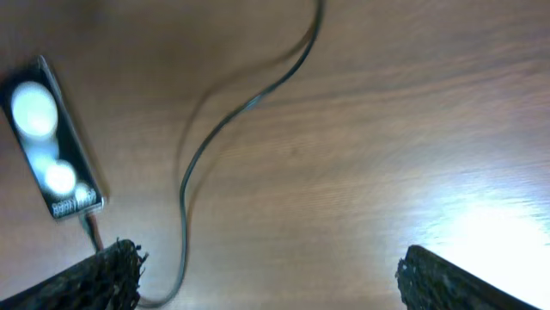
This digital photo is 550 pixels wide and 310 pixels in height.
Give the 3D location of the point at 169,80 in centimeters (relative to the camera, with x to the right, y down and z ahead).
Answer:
(-10.1, -7.2, 27.3)

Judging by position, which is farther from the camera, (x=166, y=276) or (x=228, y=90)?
(x=166, y=276)

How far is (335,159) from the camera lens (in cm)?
25.7

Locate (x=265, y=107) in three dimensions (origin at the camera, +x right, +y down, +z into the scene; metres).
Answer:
(-0.007, -0.044, 0.261)

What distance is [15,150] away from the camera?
31.0 centimetres

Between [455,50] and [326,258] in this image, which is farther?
[326,258]

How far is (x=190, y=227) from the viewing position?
28.8 centimetres

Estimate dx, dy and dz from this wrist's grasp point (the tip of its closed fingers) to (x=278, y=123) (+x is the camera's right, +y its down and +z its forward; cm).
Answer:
(0.5, -6.3, 16.6)

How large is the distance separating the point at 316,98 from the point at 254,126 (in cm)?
6.3

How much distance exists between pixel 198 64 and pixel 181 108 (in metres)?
0.046

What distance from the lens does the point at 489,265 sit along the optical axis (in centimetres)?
24.7

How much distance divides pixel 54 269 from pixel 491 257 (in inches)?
18.02

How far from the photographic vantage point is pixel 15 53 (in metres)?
0.296

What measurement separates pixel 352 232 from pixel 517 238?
0.140 meters

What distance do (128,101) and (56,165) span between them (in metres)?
0.111

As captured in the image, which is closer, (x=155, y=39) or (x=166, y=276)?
(x=155, y=39)

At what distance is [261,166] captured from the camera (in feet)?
0.881

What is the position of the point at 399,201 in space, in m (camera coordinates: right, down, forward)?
(0.115, 0.044, 0.253)

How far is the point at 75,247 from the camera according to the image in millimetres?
313

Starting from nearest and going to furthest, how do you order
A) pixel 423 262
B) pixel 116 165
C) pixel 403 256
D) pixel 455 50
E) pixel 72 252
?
1. pixel 423 262
2. pixel 455 50
3. pixel 403 256
4. pixel 116 165
5. pixel 72 252

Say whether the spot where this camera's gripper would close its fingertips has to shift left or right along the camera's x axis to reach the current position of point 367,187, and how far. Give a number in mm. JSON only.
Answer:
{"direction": "right", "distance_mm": 87}

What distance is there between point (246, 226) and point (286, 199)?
0.050 m

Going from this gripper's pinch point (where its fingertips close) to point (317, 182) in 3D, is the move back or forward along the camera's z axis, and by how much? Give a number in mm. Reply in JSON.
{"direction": "forward", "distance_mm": 167}

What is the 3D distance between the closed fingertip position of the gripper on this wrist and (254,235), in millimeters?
190

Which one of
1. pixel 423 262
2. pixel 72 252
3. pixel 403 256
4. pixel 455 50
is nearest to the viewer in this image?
pixel 423 262

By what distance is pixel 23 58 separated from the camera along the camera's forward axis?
11.60 inches

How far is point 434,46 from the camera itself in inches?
9.17
